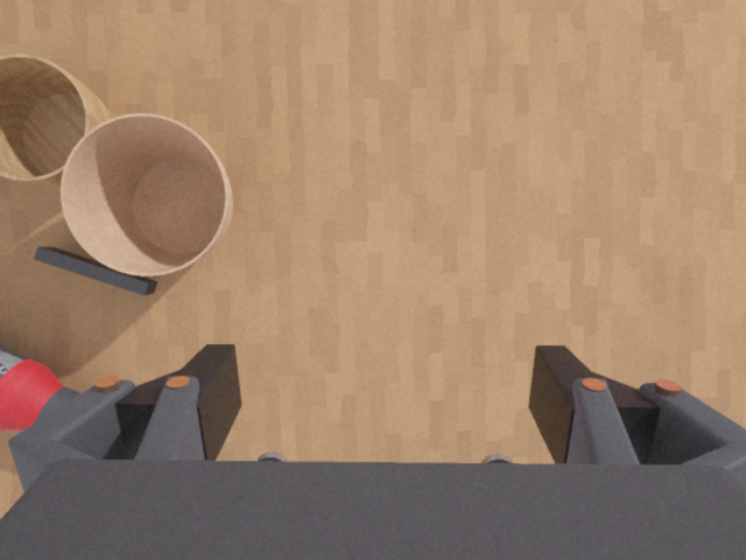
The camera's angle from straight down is 6 deg.
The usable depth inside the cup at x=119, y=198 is 64 millimetres.
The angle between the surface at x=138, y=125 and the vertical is 5 deg.
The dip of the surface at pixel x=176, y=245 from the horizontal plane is 1 deg.
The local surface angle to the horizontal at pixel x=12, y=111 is 83 deg.
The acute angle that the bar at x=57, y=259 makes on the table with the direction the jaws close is 20 deg.
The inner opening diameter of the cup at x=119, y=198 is 80 millimetres.
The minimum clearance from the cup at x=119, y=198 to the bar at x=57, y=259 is 17 millimetres.
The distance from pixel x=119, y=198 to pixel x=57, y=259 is 53 millimetres.
